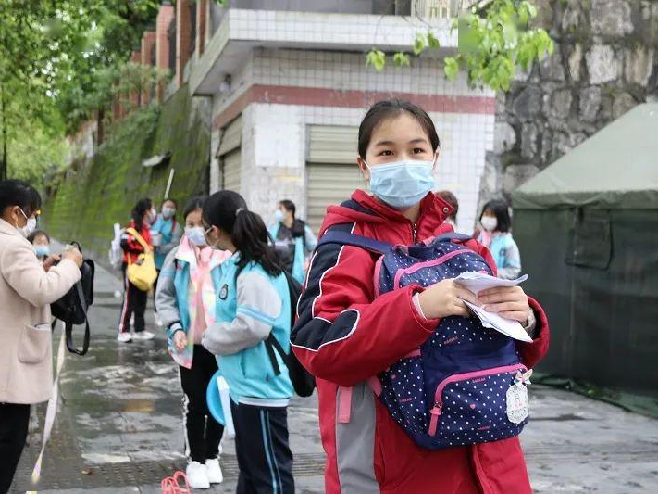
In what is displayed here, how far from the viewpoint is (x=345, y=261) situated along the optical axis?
2.34m

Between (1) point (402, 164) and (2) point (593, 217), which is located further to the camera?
(2) point (593, 217)

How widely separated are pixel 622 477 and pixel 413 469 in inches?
170

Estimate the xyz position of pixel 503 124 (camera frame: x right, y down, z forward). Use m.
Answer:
(2.60, -1.82, 13.23)

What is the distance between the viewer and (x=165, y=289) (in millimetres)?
5494

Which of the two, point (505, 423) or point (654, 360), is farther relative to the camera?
point (654, 360)

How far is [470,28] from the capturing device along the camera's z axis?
7707 mm

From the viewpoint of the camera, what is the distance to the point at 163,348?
453 inches

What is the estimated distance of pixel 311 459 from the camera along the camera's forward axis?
635 centimetres

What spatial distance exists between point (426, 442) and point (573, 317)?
7.30m

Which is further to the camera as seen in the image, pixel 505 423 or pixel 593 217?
pixel 593 217

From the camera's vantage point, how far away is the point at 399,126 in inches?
97.2

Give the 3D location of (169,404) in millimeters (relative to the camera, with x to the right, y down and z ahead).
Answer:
(-1462, 1445, 8123)

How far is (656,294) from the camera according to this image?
8103 mm

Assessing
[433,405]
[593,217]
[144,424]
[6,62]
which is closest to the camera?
[433,405]

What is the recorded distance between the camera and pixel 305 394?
13.8 ft

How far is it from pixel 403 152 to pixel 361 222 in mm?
235

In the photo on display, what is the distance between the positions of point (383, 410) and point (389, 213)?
533 millimetres

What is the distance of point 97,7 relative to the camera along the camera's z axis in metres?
15.0

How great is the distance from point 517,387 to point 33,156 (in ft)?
155

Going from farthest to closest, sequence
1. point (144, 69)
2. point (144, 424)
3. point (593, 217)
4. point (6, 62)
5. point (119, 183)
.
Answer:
1. point (119, 183)
2. point (144, 69)
3. point (6, 62)
4. point (593, 217)
5. point (144, 424)

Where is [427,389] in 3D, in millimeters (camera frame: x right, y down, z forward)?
(245, 356, 2218)

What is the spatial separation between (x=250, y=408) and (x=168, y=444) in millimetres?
2505
